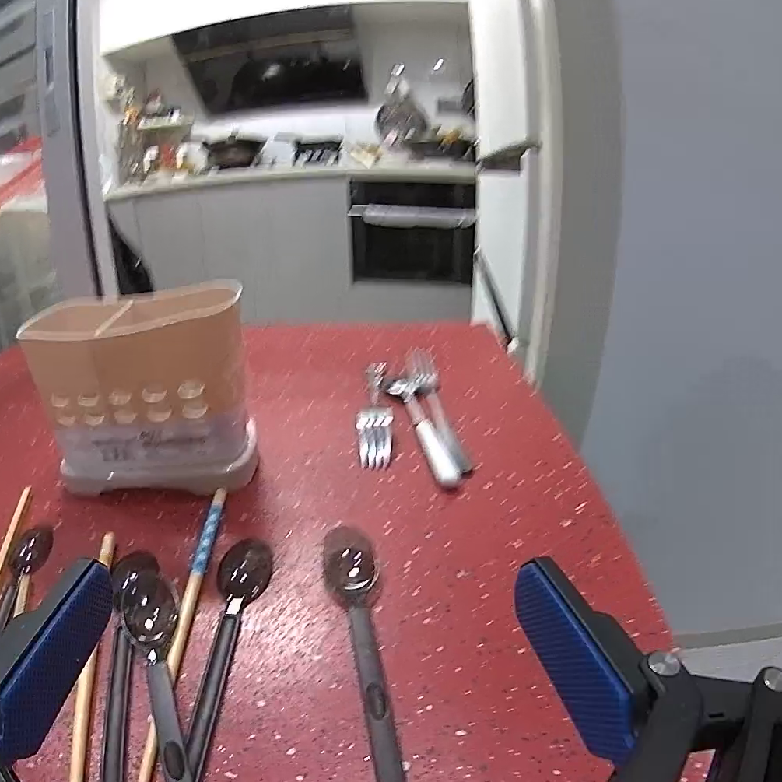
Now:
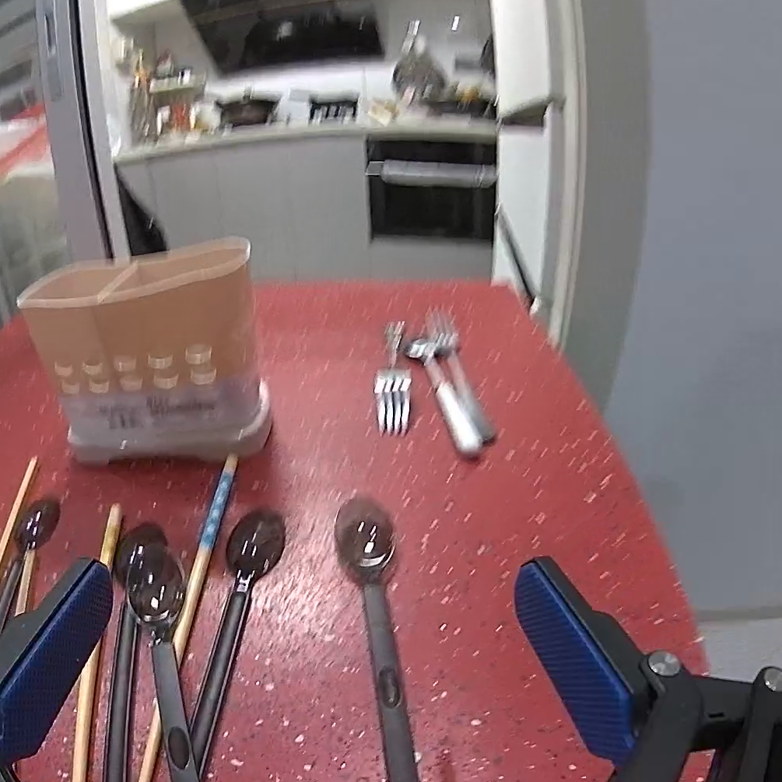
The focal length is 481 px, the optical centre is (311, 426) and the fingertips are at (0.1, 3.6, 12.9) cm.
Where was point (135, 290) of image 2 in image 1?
[130, 326]
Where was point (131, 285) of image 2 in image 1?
[126, 321]
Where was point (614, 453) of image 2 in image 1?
[588, 482]
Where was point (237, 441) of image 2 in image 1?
[225, 475]
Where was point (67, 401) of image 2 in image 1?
[62, 433]
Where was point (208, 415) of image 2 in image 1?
[199, 448]
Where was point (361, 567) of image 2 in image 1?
[347, 590]
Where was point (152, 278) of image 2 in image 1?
[147, 315]
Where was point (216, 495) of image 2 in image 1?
[206, 525]
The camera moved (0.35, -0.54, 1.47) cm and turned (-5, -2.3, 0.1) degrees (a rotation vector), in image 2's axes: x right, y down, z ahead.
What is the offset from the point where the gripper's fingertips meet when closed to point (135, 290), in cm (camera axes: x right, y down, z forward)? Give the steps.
Match in image 1: (130, 326)
Lens distortion: too large to triangulate
Depth ≈ 25.2 cm
Right of the camera ≈ -10.0 cm
Down from the camera ≈ -7.7 cm
From the fingertips = (right, down, depth) - fingertips = (-10.0, -7.7, 25.2) - (0.1, 3.6, 12.9) = (-10.1, -11.3, 12.3) cm
Between the fingers? no
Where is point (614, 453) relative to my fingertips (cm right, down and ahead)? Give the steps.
Match in image 1: (588, 482)
Lens distortion: too large to triangulate
Depth ≈ 28.5 cm
Right of the camera ≈ 21.0 cm
Down from the camera ≈ 1.9 cm
From the fingertips = (right, down, depth) - fingertips = (21.0, 1.9, 28.5) - (0.1, 3.6, 12.9) = (20.9, -1.7, 15.6) cm
Between the fingers? no
